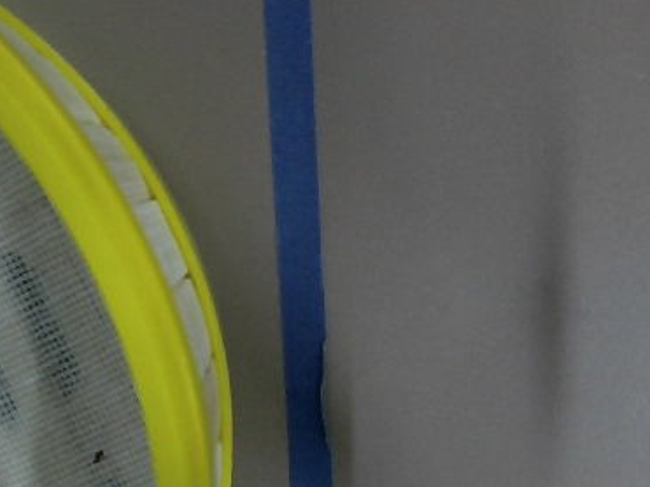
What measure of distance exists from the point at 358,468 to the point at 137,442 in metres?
0.053

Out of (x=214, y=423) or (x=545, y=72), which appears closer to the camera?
(x=214, y=423)

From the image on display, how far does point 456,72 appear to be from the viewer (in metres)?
0.179

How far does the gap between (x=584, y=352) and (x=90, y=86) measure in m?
0.124

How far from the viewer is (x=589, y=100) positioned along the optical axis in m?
0.182

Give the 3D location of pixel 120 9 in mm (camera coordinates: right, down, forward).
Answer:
(-43, -49, 172)

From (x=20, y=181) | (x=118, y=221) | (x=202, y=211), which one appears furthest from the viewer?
(x=202, y=211)

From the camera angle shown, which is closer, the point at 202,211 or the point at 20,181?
the point at 20,181

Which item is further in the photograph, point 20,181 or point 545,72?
point 545,72

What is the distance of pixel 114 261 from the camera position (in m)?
0.125

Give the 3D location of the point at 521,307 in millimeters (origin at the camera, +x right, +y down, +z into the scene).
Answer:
(44, 14, 185)

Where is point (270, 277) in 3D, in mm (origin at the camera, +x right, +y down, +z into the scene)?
(-12, 8, 179)

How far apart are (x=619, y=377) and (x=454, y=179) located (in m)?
0.059

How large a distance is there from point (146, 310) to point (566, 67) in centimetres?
10.7

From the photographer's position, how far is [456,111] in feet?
0.589

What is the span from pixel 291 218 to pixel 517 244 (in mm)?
50

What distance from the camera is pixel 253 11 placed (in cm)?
17.4

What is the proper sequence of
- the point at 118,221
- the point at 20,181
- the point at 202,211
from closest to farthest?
1. the point at 118,221
2. the point at 20,181
3. the point at 202,211

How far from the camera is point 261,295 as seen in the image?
18.0cm

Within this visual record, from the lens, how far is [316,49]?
0.176 m

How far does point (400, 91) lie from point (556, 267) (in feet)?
0.170

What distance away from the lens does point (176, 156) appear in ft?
0.576

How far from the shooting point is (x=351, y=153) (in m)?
0.179
